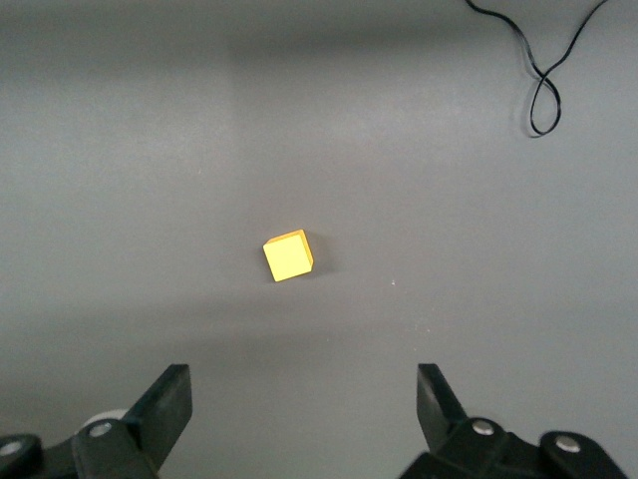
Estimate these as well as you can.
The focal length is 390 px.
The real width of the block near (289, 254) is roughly 56 millimeters.
